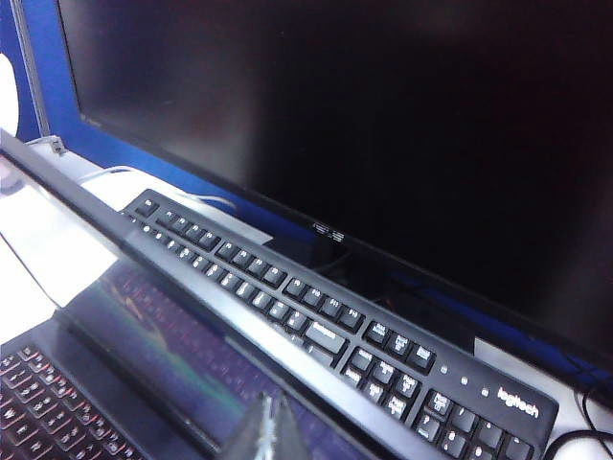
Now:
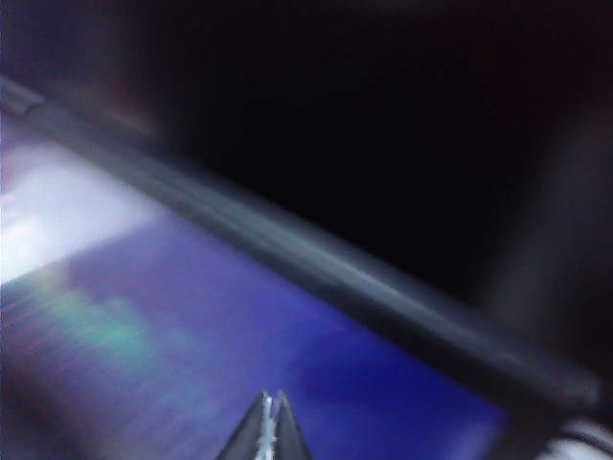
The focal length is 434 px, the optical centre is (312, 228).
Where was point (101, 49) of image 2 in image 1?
[236, 91]
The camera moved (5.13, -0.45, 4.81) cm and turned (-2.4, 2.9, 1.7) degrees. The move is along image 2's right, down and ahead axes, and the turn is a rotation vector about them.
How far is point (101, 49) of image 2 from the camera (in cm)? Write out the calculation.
Same point in image 1: (236, 91)
Lens distortion: small
With the camera's turn undone = (236, 91) rotated by (2.4, -2.9, -1.7) degrees = (207, 72)
Disparity in x = 207 - 101 = 106 px
Pixels from centre = 207 - 312 = -105 px
Depth = (focal length * move right - pixels from centre * move ahead) / disparity = (434 * 5.13 - (-105) * 4.81) / 106 = (2226.42 - (-505.05)) / 106 = 2731.47 / 106 = 25.8 cm
